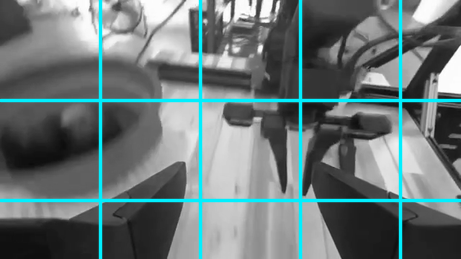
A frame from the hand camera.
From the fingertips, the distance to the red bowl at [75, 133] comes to 8.3 in.
